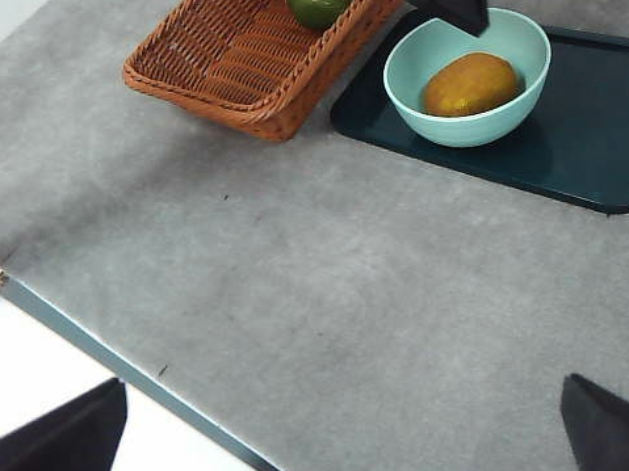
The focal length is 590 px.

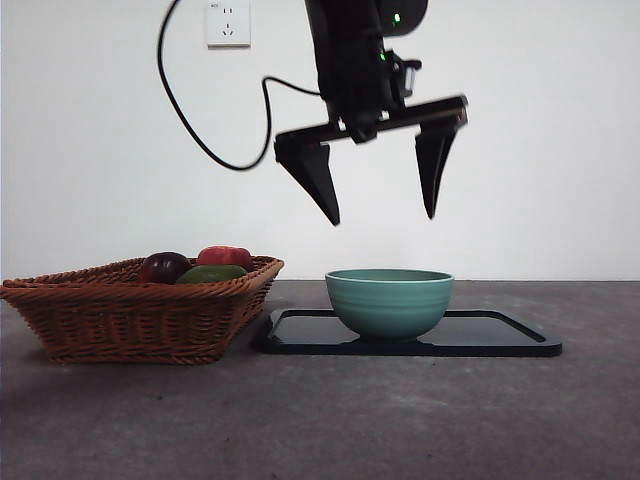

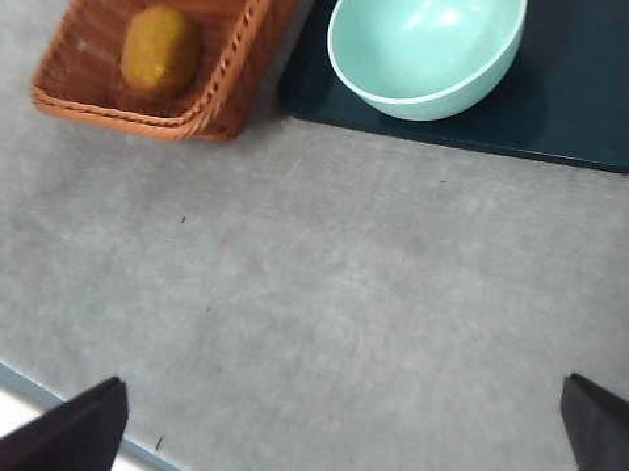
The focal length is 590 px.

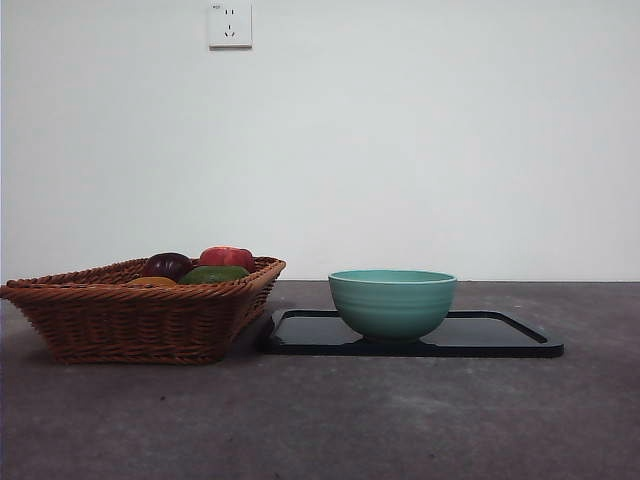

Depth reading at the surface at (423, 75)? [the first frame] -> 473 mm
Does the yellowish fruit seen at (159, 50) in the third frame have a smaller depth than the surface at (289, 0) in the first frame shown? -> yes
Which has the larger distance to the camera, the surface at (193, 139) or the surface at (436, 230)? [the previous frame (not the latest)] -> the surface at (193, 139)
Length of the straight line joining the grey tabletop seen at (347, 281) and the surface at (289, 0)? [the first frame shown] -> 301 mm
